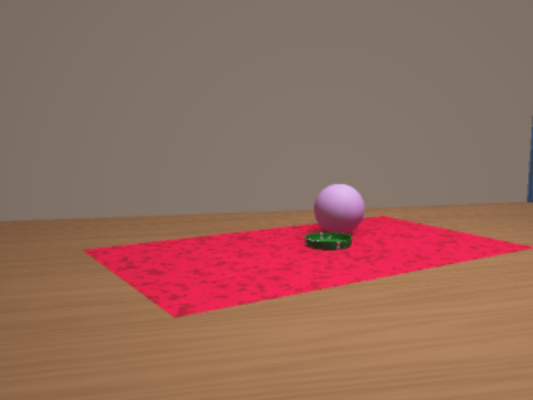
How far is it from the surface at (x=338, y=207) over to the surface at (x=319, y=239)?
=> 5 cm
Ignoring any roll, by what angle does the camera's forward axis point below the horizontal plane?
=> 8 degrees
